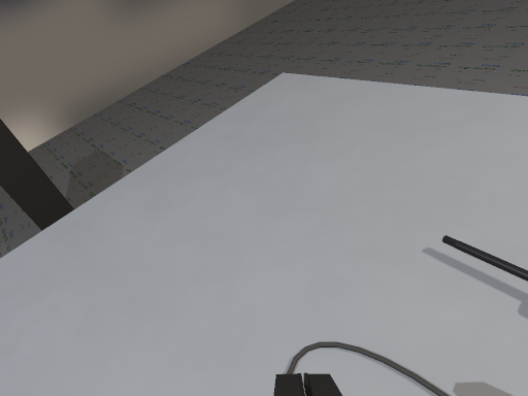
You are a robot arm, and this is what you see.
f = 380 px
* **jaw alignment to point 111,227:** 0.20 metres left / 0.01 metres up
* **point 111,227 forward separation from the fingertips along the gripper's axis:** 0.34 metres
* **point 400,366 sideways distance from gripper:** 0.07 metres right
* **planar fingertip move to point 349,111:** 0.09 metres right / 0.16 metres up
